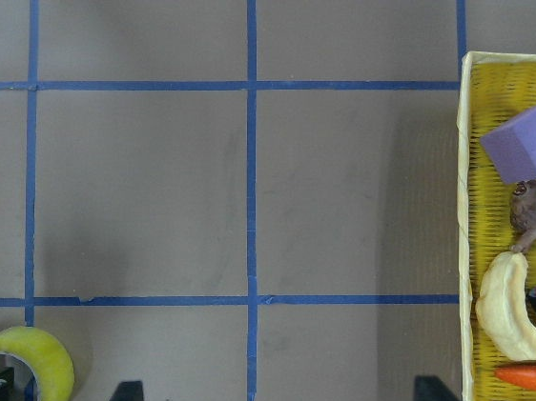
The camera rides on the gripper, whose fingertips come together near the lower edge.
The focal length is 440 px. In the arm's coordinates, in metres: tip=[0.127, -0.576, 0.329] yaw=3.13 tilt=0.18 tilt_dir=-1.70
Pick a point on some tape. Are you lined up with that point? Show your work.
Tape: pixel (34, 347)
Spot straight below the gripper: (251, 305)
Gap right in the image ≈ -0.219 m
Gap up in the image ≈ -0.033 m
Image right, in the arm's axes = (cos(yaw), sin(yaw)) = (cos(3.13), sin(3.13)) = (-1.000, 0.012)
Image up, in the arm's axes = (-sin(yaw), cos(yaw)) = (-0.012, -1.000)
Move = gap right * image right + gap up * image up = -0.219 * (-1.000, 0.012) + (-0.033) * (-0.012, -1.000) = (0.219, 0.030) m
New position = tip + move = (0.127, -0.576) + (0.219, 0.030) = (0.346, -0.546) m
Distance to move = sqrt(0.219^2 + 0.030^2) = 0.221 m
Lined up (within 0.02 m)? 0.221 >= 0.02, so no
